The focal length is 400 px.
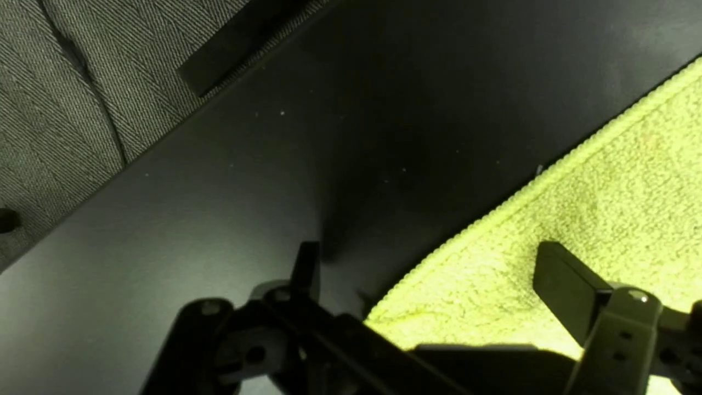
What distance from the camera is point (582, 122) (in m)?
0.153

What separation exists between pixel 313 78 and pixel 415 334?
0.117 m

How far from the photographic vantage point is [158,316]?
18.7 centimetres

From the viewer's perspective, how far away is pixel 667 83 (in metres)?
0.145

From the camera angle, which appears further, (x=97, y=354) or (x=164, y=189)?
(x=97, y=354)

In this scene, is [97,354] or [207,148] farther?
[97,354]

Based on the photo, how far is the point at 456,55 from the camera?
0.497 ft

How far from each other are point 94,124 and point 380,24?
1027 mm

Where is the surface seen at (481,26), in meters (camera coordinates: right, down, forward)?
(0.048, -0.064, 0.149)

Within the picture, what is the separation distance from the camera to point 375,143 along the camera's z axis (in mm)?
161

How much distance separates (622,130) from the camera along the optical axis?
0.491ft

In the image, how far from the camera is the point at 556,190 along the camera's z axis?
15.7cm

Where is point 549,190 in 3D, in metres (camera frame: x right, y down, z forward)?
(0.077, -0.004, 0.157)

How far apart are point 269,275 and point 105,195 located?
7.9 cm

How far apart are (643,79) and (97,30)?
1085 millimetres

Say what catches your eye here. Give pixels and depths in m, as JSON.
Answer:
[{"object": "yellow towel", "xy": [631, 230], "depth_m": 0.159}]

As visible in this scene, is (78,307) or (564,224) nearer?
(564,224)

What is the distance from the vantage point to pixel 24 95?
3.142 feet
